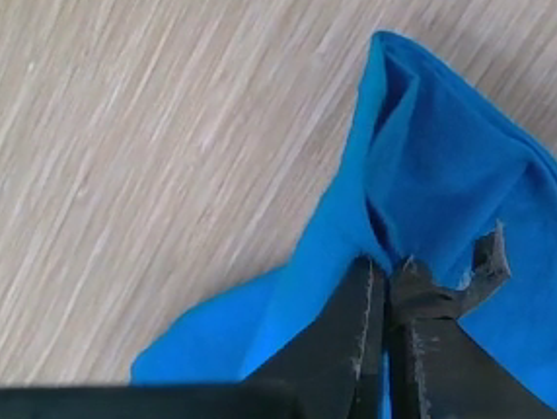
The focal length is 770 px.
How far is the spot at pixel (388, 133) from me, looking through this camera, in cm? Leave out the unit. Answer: 22.4
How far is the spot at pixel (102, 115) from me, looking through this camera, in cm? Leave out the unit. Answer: 32.3
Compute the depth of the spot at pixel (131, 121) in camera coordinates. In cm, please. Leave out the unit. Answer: 31.6
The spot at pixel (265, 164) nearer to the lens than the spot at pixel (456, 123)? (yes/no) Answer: no
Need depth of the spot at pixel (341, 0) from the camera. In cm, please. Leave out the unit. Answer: 25.9
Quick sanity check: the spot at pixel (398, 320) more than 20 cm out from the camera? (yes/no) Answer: no
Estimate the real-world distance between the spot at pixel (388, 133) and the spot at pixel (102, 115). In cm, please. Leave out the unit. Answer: 14.3
